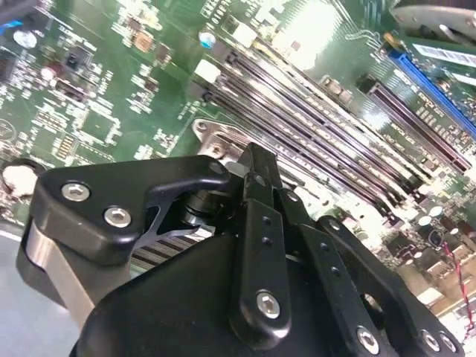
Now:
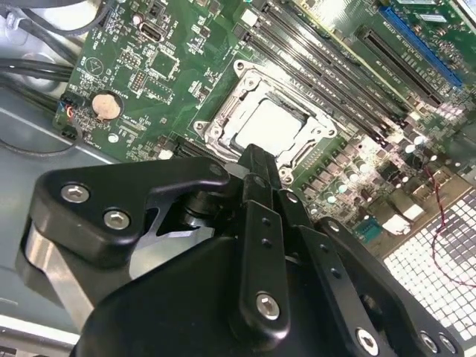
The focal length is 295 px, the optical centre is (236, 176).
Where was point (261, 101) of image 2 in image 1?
hidden
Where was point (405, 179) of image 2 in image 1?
[418, 255]
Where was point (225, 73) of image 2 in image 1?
[183, 135]
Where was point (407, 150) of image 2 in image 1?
[421, 222]
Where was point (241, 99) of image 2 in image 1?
hidden
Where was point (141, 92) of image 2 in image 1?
[72, 160]
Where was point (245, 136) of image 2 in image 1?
hidden
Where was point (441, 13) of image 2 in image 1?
out of view
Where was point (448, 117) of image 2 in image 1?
[473, 181]
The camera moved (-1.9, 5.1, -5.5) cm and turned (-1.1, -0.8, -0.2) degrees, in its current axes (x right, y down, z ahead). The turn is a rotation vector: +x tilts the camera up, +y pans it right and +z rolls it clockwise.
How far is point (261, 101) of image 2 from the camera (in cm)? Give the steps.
In image 1: hidden, so can't triangulate
Depth ≈ 22.4 cm
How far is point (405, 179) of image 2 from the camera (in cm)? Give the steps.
In image 1: (418, 255)
Lens distortion: small
Corrected for the turn = (418, 255) rotated by (1.1, 0.8, 0.2) degrees = (423, 250)
Disparity in y = 250 - 179 = 71 px
Pixels from centre = 250 - 176 = 74 px
Depth = (focal length * move down - pixels from centre * move ahead) / disparity = (295 * 5.1 - 74 * (-5.5)) / 71 = (1504.5 - (-407)) / 71 = 1911.5 / 71 = 26.9 cm
